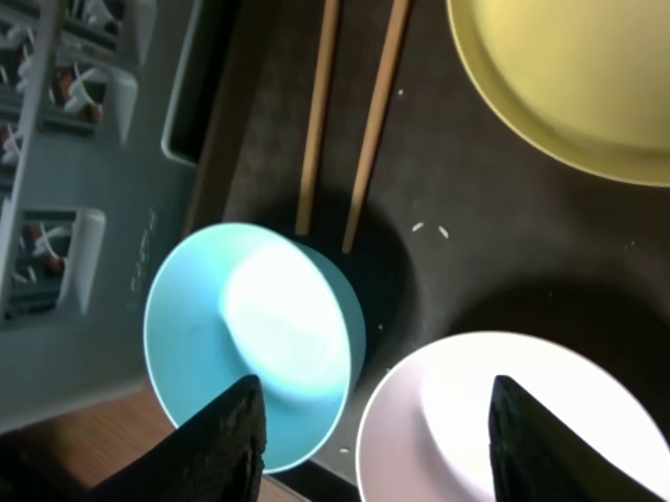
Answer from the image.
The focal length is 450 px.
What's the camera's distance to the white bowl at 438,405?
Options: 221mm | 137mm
221mm
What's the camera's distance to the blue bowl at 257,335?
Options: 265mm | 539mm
265mm
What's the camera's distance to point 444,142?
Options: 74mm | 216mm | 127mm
216mm
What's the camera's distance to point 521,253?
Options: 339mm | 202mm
202mm
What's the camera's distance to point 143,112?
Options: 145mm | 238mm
238mm
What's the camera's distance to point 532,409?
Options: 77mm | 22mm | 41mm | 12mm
77mm
